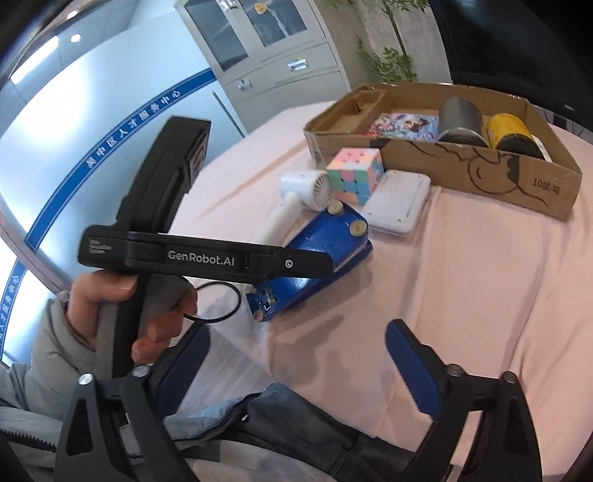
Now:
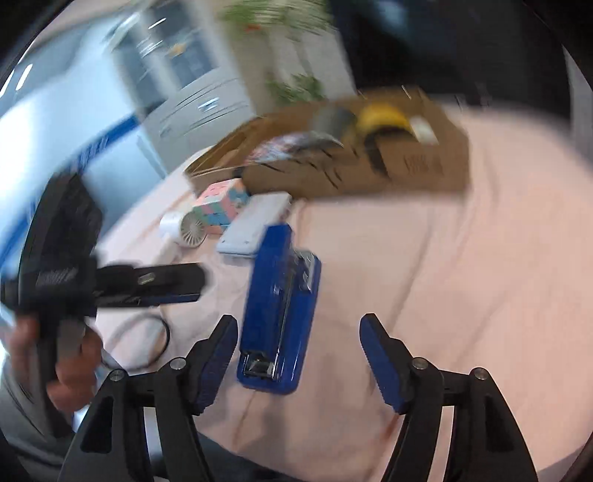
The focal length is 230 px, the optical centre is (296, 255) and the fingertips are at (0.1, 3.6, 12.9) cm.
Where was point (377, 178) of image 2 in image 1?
[508, 183]
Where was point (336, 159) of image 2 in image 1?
[481, 157]
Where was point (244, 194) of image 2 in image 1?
[381, 166]
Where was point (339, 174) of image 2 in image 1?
[478, 171]
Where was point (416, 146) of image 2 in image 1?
[546, 165]
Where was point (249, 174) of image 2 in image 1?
[391, 148]
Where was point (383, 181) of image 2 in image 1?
[513, 188]
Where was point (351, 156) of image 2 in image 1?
[494, 157]
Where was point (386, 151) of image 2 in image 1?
[523, 162]
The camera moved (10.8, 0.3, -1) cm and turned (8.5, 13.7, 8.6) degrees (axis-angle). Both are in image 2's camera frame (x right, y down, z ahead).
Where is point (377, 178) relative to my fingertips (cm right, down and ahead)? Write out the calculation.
Same point in image 1: (508, 183)
Lens distortion: too large to triangulate
Estimated depth ≈ 28.6 cm
Right of the camera ≈ 11.1 cm
Down from the camera ≈ -10.5 cm
From the fingertips = (right, down, depth) - fingertips = (11.1, -10.5, 28.6) - (0.1, 3.6, 12.9) = (11.0, -14.1, 15.7) cm
If I closed now, would that point be between the fingertips? no
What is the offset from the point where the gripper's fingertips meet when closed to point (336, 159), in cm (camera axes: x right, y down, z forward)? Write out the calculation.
Same point in image 1: (481, 157)
Lens distortion: too large to triangulate
Estimated depth ≈ 28.4 cm
Right of the camera ≈ 5.4 cm
Down from the camera ≈ -12.7 cm
From the fingertips = (right, down, depth) - fingertips = (5.4, -12.7, 28.4) - (0.1, 3.6, 12.9) = (5.3, -16.3, 15.5) cm
If I closed now, would that point be between the fingertips? no
